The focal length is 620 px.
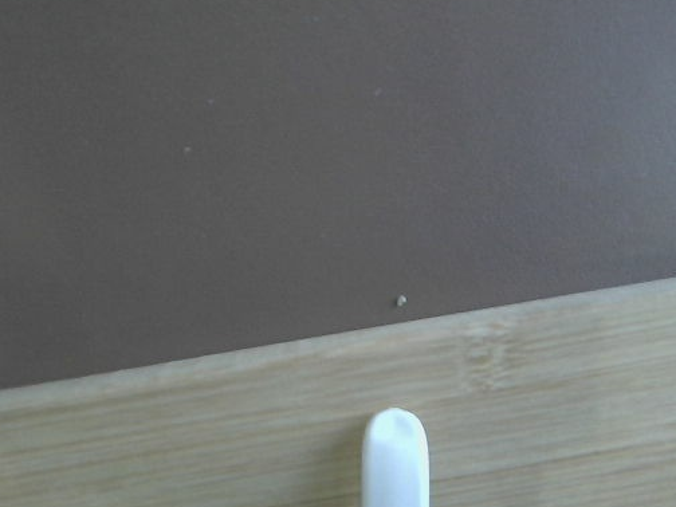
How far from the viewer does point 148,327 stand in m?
0.182

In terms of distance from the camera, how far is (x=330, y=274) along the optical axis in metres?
0.182

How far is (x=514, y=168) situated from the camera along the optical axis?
0.180m

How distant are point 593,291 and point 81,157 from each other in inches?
5.97

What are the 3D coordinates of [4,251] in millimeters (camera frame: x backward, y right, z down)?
(-179, -96, -1)

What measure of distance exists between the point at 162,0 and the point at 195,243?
68mm

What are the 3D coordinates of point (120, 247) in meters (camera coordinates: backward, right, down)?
(-0.180, -0.063, -0.002)

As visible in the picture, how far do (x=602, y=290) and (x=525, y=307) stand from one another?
1.05 inches

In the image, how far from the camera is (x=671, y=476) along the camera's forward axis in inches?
6.70

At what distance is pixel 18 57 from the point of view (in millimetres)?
175

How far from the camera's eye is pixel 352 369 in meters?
0.166

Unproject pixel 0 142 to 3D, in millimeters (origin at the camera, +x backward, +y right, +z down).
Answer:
(-177, -95, -31)

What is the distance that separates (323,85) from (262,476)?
0.110 meters

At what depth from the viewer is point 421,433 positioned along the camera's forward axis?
0.532 feet

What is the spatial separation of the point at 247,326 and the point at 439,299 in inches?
2.25

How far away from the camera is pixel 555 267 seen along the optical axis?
18.3cm

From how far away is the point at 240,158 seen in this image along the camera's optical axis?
0.179 m

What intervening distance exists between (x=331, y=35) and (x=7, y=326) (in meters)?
0.126
